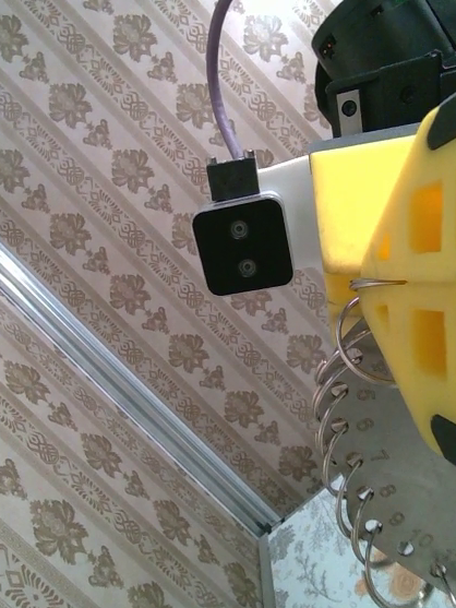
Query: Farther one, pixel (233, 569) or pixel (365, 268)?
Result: Pixel (233, 569)
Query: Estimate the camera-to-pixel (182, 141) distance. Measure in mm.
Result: 646mm
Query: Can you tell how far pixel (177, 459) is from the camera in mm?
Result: 707mm
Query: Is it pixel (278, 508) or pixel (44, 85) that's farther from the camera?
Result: Pixel (278, 508)
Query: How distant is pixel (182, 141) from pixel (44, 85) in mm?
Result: 226mm
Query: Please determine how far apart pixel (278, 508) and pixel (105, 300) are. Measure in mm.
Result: 469mm
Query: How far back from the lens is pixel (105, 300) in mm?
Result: 691mm
